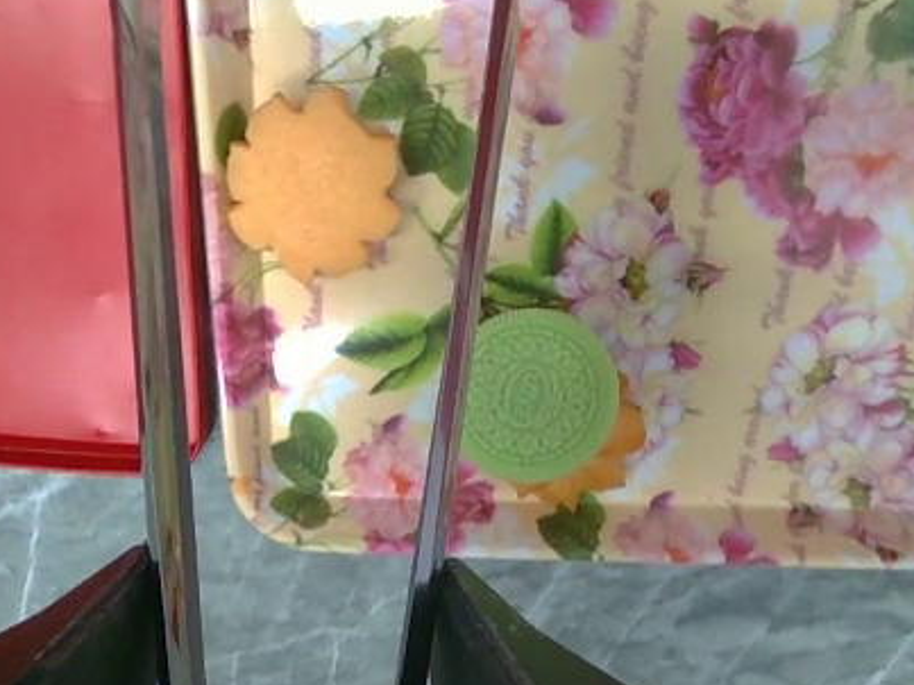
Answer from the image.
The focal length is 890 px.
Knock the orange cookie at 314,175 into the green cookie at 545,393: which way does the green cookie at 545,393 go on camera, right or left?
right
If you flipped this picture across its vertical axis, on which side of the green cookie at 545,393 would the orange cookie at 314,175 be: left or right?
right
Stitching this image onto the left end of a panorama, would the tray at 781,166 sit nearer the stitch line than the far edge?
yes
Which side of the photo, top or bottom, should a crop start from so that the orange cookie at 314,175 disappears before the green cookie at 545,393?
top
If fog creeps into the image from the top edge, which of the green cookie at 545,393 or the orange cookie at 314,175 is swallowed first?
the orange cookie
